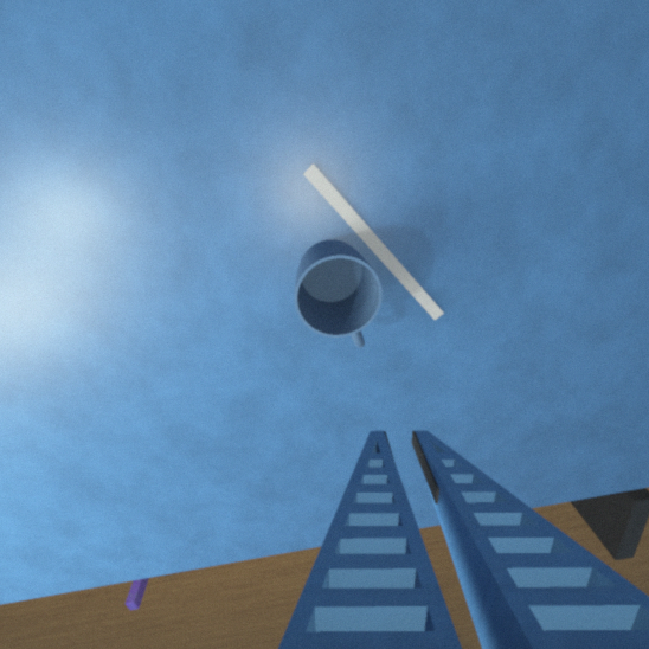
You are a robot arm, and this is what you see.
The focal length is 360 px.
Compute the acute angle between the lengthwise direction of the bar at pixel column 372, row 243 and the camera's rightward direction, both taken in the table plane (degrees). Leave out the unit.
47

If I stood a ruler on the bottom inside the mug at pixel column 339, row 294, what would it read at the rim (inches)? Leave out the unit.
3

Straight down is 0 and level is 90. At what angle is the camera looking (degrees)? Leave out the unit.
27

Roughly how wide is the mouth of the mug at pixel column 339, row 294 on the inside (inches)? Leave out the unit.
3

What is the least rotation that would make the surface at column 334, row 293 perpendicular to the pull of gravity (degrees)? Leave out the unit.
0

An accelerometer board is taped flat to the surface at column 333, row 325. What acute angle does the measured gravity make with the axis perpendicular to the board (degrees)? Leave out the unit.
88

